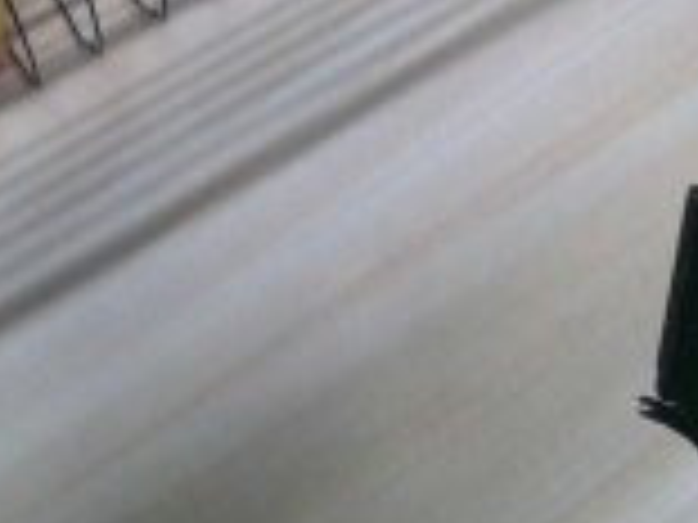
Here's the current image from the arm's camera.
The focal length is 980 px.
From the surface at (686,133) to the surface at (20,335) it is 12.5 centimeters.
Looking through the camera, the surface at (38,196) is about 17.0 centimeters away.
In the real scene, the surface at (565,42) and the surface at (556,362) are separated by 6.2 centimeters, point to point.
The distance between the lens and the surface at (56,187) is 17.1 centimeters.
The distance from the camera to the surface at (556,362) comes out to 17.1 centimeters.
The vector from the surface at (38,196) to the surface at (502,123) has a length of 8.5 centimeters.
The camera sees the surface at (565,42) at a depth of 19.0 centimeters.
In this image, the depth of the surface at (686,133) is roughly 18.6 centimeters.
